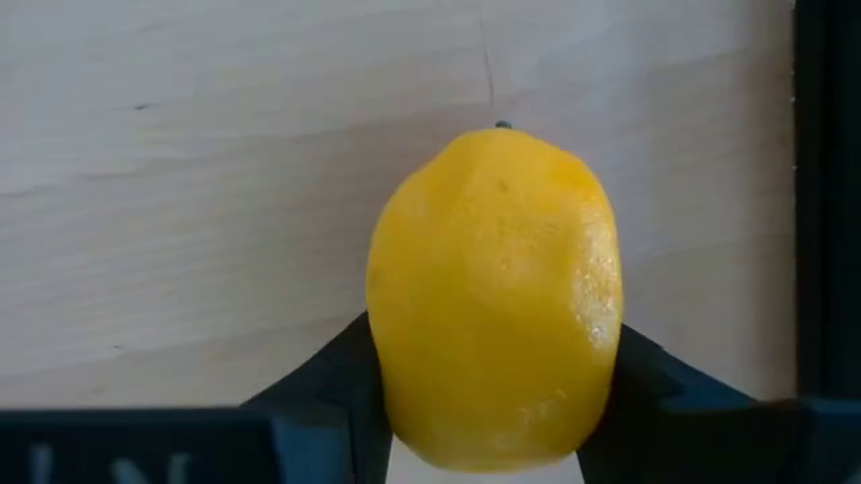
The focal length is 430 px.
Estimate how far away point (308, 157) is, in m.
0.106
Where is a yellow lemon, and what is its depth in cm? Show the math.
Pixel: (494, 273)
Endpoints: (369, 312), (621, 288)
Apparent size = √((621 - 369)² + (312 - 288)²) = 253 px
Real size ≈ 4.4 cm
Distance from the camera = focal length · real size / apparent size = 430 · 4.4 / 253 = 7.5 cm
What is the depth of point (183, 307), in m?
0.114
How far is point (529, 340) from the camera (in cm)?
7.0
